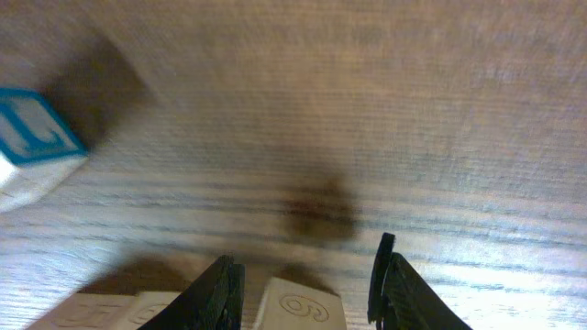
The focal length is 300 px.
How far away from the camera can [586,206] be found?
107 millimetres

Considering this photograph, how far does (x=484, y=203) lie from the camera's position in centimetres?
10.9

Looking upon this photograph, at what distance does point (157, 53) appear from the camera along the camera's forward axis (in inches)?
4.21

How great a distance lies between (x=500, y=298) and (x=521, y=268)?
14mm

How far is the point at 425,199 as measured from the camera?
110 millimetres

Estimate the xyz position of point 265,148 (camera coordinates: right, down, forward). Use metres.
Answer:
(-0.009, -0.006, 0.110)

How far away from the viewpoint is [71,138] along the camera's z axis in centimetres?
10.9

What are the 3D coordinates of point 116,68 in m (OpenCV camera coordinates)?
(-0.064, -0.035, 0.109)

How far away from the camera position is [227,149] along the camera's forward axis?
0.111 metres

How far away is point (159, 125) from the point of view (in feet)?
0.364

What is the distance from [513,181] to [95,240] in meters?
0.162

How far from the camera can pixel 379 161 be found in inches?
4.28

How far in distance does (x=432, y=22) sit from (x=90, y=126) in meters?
0.130

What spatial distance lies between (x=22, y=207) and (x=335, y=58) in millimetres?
137

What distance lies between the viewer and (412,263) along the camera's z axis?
11.4 centimetres

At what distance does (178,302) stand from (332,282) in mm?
70

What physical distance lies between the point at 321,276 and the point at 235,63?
0.087 m

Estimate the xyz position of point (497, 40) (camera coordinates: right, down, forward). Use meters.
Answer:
(0.070, -0.042, 0.100)
